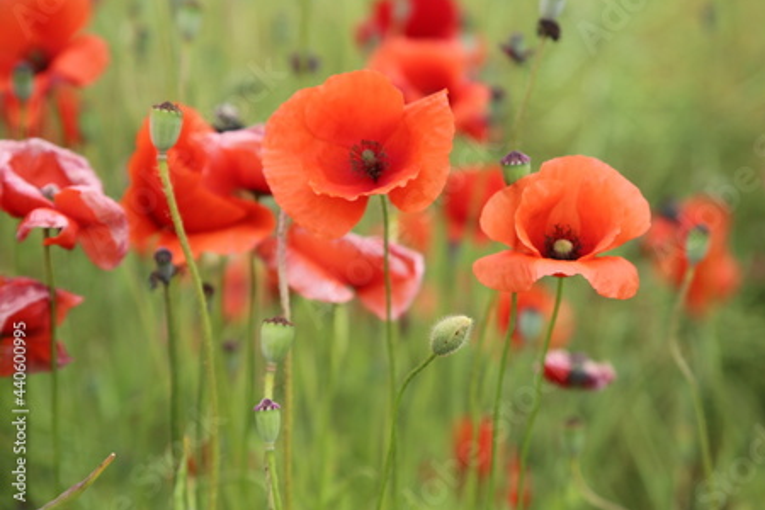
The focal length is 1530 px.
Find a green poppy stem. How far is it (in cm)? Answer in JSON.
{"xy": [538, 391], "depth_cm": 55.2}
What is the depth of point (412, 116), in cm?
54.3
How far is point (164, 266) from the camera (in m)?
0.54
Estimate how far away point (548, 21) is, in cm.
58.8
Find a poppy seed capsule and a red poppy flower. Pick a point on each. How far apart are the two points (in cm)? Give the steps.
Poppy seed capsule: at (165, 126), depth ≈ 50.3 cm
Red poppy flower: at (356, 150), depth ≈ 56.2 cm
Difference across the image ≈ 6.0 cm
Depth difference = 56.2 - 50.3 = 5.9 cm
Total distance = √(difference across the image² + depth difference²) = √(6.0² + 5.9²) = 8.4 cm
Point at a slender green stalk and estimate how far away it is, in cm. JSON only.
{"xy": [53, 368], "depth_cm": 56.2}
